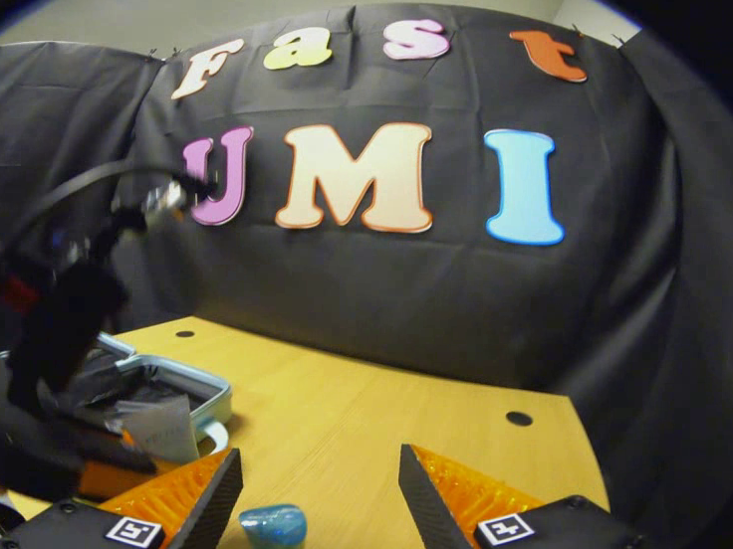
> What is the true 3D distance from the point at column 350, row 437 to the point at column 253, row 442?
(1) 271 mm
(2) 83 mm
(3) 150 mm
(4) 490 mm
(3) 150 mm
> What is the true 3D distance from the point at column 538, row 317 to the point at column 250, row 78?
(1) 1139 mm
(2) 661 mm
(1) 1139 mm
> What is the true 3D distance from the point at column 151, row 257 to the point at column 341, row 186?
(1) 1117 mm
(2) 341 mm
(3) 752 mm
(4) 507 mm
(3) 752 mm
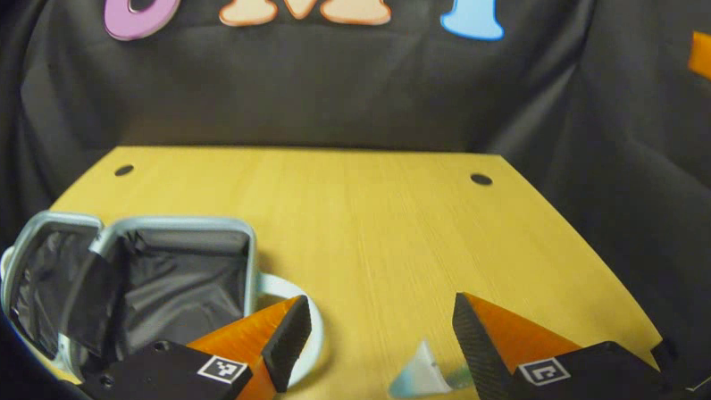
> What is the true 3D distance from the point at column 199, row 120 to the point at column 301, row 93?
(1) 245 mm
(2) 452 mm
(1) 245 mm
> What is the true 3D distance from the point at column 429, row 175 to the point at column 575, row 99?
(1) 741 mm
(2) 189 mm
(3) 298 mm
(4) 470 mm
(4) 470 mm
> What is the true 3D distance from the point at column 332, row 328 to the point at column 397, row 316?
(1) 17 mm
(2) 168 mm
(3) 79 mm
(4) 37 mm
(3) 79 mm
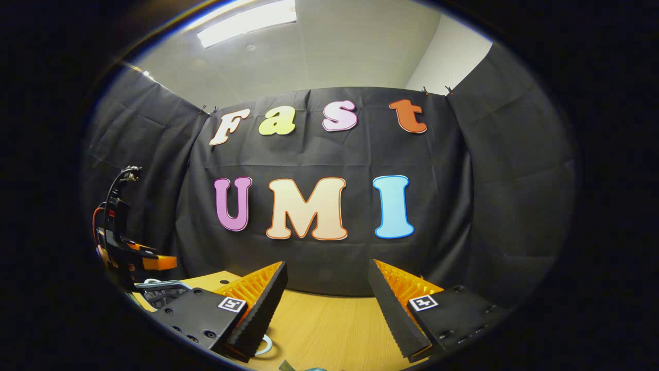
> What is the true 3D distance from the point at column 397, row 222 to the point at column 297, row 132?
(1) 357 mm
(2) 733 mm
(2) 733 mm
> What is the true 3D distance from the point at column 213, row 278 to the point at column 450, row 180?
(1) 2914 mm
(2) 1392 mm
(3) 2014 mm
(2) 1392 mm
> What is the true 3D distance from the point at column 419, row 138 to the point at column 416, row 223?
(1) 330 mm
(2) 224 mm
(3) 488 mm
(3) 488 mm
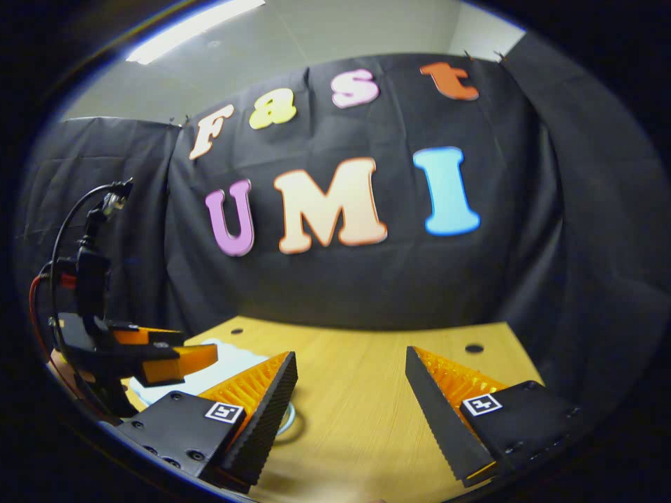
> What is the true 3D distance from the point at column 456, row 176 to the point at column 279, row 381?
(1) 742 mm
(2) 513 mm
(1) 742 mm
> What is the true 3D distance from the point at column 323, row 228 to the point at column 477, row 244?
(1) 2103 mm
(2) 509 mm
(3) 1034 mm
(2) 509 mm
> What is the true 3D distance from the point at column 201, row 224 to the point at column 513, row 239?
(1) 1856 mm
(2) 1268 mm
(3) 866 mm
(2) 1268 mm
